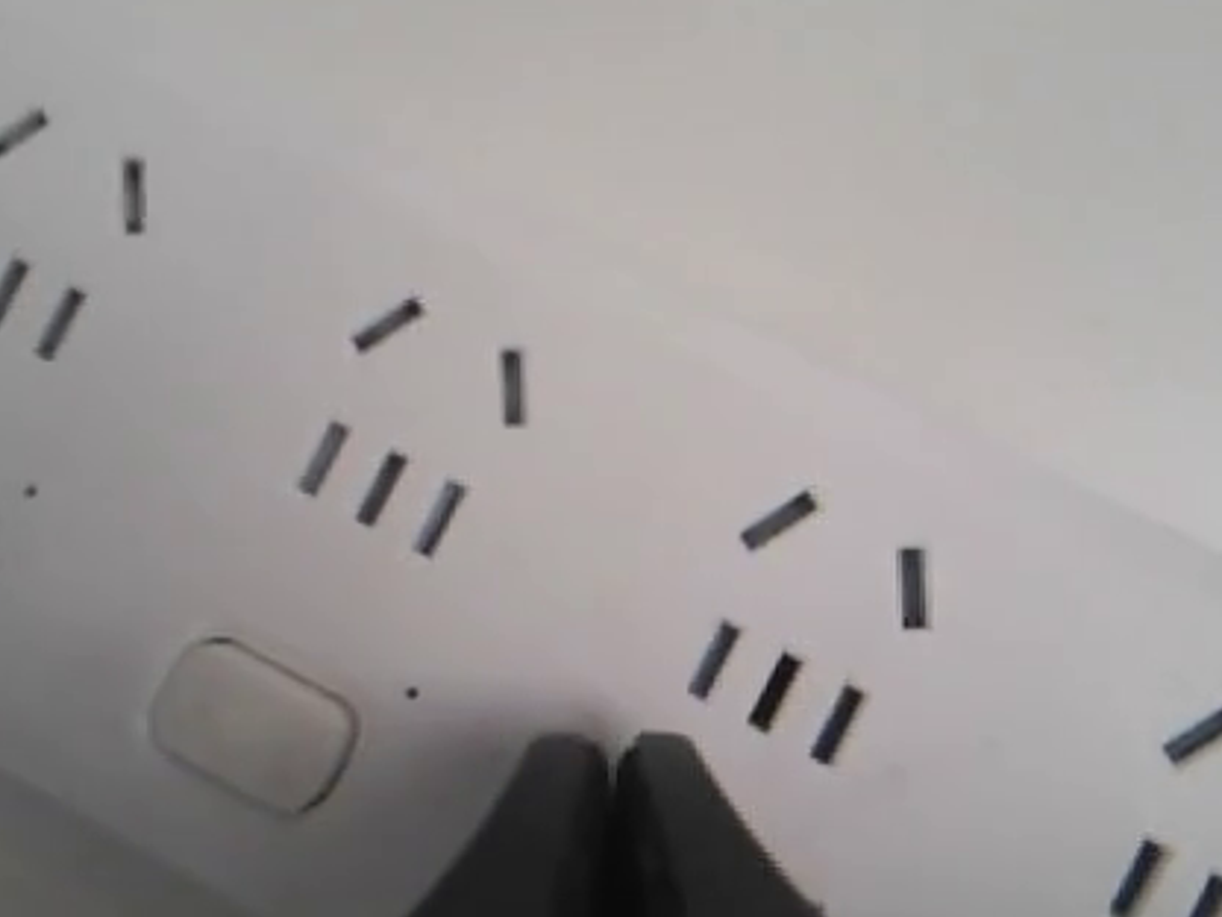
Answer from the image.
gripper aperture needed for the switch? 12mm
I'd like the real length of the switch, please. 19mm
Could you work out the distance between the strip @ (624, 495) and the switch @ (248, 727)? 42mm
